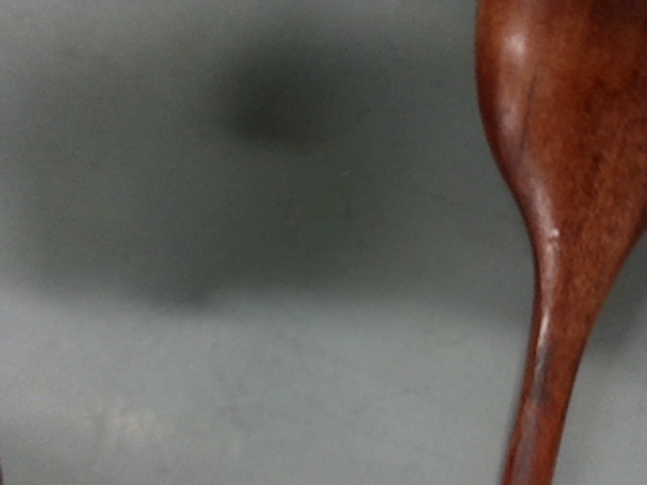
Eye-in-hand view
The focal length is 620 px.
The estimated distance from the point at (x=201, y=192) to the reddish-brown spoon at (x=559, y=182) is 60 mm.
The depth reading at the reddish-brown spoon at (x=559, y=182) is 95 mm.
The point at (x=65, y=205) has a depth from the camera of 112 mm.
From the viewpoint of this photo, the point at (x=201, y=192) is 110 mm away.
